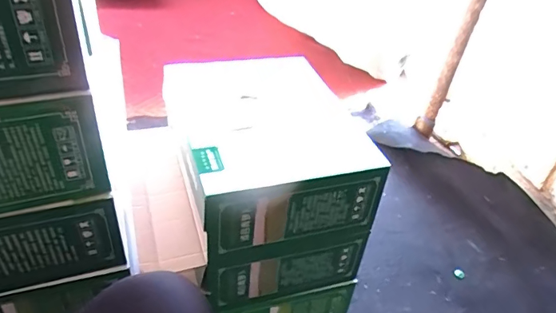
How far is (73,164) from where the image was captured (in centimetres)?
50.0

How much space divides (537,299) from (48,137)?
1.027 metres

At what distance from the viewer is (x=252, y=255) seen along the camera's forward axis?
676mm

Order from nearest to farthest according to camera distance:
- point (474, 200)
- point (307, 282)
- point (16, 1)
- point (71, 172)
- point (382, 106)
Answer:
point (16, 1) → point (71, 172) → point (307, 282) → point (474, 200) → point (382, 106)

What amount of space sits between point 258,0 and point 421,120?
171.8 centimetres

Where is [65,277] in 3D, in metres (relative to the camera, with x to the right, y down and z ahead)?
(-0.288, 0.163, 0.602)

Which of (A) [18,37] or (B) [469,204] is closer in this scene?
(A) [18,37]

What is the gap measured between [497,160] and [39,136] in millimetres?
1246

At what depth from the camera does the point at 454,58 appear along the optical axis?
52.17 inches

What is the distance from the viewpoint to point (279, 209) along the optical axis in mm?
628

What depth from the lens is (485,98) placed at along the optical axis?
1405 millimetres

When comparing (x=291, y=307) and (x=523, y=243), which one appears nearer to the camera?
(x=291, y=307)

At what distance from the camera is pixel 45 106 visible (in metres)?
0.451

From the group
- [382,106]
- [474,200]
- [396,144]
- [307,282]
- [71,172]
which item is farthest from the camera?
[382,106]

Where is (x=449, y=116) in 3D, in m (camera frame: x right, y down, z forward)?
(0.584, -0.137, 1.518)

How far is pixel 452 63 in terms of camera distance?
4.371ft

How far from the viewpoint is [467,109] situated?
146.5 centimetres

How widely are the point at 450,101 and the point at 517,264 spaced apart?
25.26 inches

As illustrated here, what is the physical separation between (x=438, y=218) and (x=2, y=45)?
1100mm

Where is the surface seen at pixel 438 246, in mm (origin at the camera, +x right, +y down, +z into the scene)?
(406, 227, 1124)

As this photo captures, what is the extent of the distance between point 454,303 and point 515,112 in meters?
0.637

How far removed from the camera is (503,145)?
1315 mm

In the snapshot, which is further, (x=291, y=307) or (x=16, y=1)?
(x=291, y=307)
